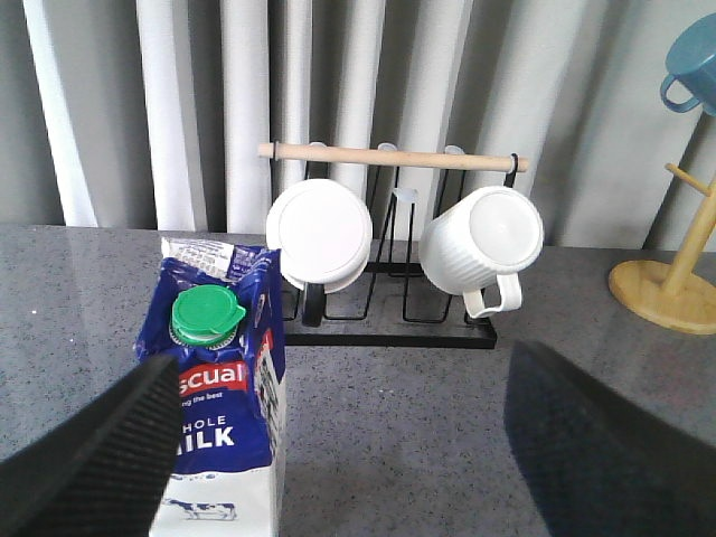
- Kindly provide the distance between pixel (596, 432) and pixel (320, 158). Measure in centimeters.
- Around 42.7cm, point to point.
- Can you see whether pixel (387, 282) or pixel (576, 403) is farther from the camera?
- Probably pixel (387, 282).
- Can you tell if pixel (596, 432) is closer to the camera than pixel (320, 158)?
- Yes.
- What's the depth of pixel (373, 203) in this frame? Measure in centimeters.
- It's 68.7cm away.
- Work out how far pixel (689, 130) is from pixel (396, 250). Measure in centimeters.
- Roughly 36.6cm.
